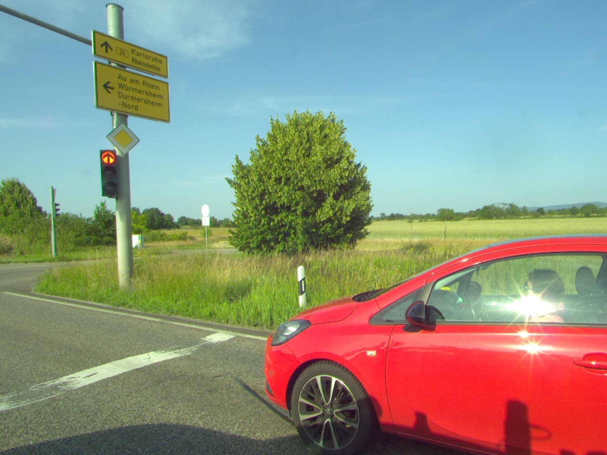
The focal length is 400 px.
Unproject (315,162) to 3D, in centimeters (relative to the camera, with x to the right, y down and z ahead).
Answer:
(51, -270, 1711)

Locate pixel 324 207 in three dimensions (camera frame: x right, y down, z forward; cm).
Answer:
(96, -85, 1744)

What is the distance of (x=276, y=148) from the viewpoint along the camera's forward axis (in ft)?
59.4

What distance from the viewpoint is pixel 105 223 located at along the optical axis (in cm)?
3159

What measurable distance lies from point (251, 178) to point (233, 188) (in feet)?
3.51

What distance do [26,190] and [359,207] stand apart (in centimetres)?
3745

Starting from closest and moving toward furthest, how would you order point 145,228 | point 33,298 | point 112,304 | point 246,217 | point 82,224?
1. point 112,304
2. point 33,298
3. point 246,217
4. point 82,224
5. point 145,228

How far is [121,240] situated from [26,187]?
1565 centimetres

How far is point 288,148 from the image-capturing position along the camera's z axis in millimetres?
17739

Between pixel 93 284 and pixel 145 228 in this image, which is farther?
pixel 145 228

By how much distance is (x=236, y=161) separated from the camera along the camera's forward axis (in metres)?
18.7

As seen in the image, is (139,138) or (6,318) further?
(139,138)

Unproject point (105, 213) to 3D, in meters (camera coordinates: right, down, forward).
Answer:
(-15.09, -1.05, 31.35)

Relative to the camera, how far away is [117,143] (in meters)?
10.5

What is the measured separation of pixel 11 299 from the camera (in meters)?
9.84

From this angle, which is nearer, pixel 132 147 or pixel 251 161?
pixel 132 147

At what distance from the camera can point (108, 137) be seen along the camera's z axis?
10355 millimetres

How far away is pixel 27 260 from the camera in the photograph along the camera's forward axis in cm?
2268

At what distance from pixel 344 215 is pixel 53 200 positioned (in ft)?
57.5

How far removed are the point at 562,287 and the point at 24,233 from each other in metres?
32.8

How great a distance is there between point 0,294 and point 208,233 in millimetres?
59699

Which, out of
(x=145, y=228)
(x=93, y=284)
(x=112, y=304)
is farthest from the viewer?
(x=145, y=228)

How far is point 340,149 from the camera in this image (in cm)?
1840
